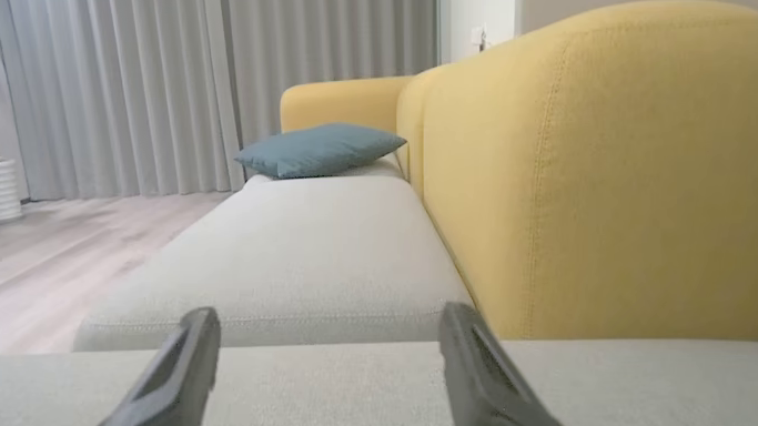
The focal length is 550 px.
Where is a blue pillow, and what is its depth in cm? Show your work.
Location: (324, 150)
Edge pixels: (246, 167), (396, 135)
Span in the image = √((396 − 246)² + (167 − 135)²) = 153 px
True span ≈ 52.1 cm
Distance from the camera = focal length × true span / span in the image = 550 × 52.1 / 153 = 187.3 cm
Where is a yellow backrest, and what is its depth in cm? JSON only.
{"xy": [610, 137], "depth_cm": 54.2}
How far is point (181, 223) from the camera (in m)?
2.93
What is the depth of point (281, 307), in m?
0.71
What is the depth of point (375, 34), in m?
3.54
